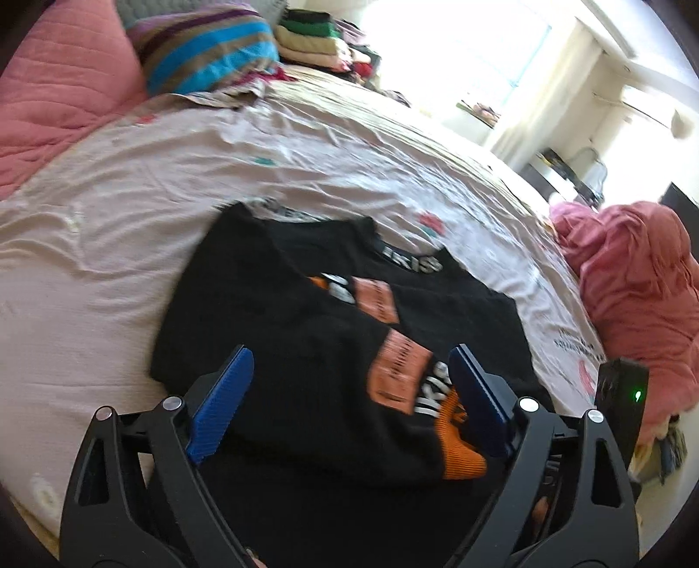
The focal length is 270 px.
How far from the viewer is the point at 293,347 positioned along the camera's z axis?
0.18 m

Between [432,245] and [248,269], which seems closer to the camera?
[248,269]

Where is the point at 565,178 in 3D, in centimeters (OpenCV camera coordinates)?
(238.7, -111.7, 210.1)

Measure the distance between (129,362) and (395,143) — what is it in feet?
2.28

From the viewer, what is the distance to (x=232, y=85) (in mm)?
498

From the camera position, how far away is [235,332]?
0.553ft

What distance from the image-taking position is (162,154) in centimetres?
28.7

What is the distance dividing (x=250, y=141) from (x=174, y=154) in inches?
5.35

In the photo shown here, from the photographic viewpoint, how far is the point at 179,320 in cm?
15.9

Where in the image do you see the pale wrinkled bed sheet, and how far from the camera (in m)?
(130, 218), 0.209 m

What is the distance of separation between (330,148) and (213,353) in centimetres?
44.6

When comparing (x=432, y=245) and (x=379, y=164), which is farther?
(x=379, y=164)

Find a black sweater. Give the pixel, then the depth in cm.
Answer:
(283, 306), 19.7 cm

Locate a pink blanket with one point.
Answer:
(643, 296)

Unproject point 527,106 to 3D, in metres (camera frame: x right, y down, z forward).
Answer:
(1.877, -1.820, 1.928)

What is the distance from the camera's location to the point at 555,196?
1.99 metres

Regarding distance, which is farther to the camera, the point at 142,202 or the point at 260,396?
the point at 142,202

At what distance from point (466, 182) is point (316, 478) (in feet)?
2.51

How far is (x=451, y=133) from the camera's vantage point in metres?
1.40

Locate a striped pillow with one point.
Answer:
(210, 48)

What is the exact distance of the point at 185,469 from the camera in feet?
0.14
